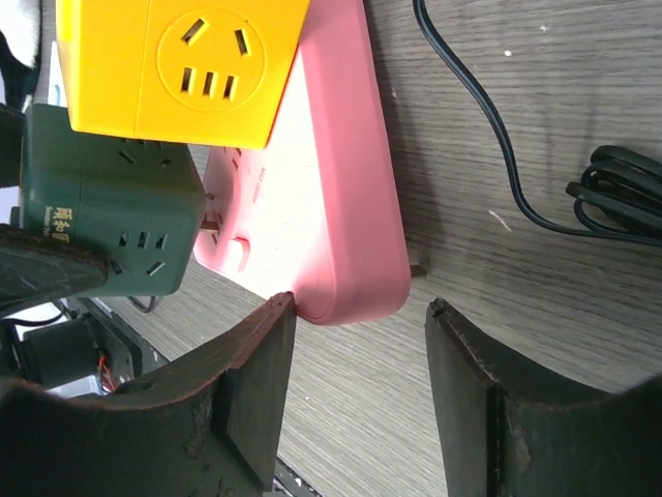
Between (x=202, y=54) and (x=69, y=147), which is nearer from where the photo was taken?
(x=202, y=54)

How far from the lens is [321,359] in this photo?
0.743 ft

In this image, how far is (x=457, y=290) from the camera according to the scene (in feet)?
0.517

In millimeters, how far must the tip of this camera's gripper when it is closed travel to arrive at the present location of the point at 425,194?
49

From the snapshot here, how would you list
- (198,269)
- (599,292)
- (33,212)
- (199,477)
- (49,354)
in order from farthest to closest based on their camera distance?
(49,354) → (198,269) → (33,212) → (599,292) → (199,477)

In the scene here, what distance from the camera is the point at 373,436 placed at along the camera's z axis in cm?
20.7

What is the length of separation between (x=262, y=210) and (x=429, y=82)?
77 millimetres

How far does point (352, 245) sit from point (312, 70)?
2.17 inches

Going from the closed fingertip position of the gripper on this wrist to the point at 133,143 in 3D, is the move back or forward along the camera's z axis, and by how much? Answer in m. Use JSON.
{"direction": "forward", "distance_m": 0.026}

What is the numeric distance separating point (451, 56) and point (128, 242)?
0.415ft

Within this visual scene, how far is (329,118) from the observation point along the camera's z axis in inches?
5.47

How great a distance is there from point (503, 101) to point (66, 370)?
0.479 meters

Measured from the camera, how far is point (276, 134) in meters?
0.157

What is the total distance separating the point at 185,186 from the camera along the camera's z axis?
17.2cm

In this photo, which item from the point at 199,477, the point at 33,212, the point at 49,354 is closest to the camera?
the point at 199,477

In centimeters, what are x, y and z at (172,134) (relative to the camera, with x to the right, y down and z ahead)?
(-4.8, -3.5, 14.1)

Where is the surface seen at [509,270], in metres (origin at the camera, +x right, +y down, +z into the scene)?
(0.058, 0.007, 0.142)

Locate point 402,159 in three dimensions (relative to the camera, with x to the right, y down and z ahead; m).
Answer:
(0.027, -0.033, 0.166)

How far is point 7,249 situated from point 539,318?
167 mm

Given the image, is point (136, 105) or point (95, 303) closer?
point (136, 105)

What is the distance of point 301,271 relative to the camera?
15.2 centimetres

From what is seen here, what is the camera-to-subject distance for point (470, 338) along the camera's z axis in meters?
0.102

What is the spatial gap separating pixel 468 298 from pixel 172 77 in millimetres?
117

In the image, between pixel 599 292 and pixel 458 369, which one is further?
pixel 599 292

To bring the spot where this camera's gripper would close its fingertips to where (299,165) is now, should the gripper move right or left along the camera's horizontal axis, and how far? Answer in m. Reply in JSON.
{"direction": "left", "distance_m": 0.019}

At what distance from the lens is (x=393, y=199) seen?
0.147 m

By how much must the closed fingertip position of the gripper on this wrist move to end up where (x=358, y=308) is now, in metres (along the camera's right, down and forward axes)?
(-0.001, -0.001, -0.009)
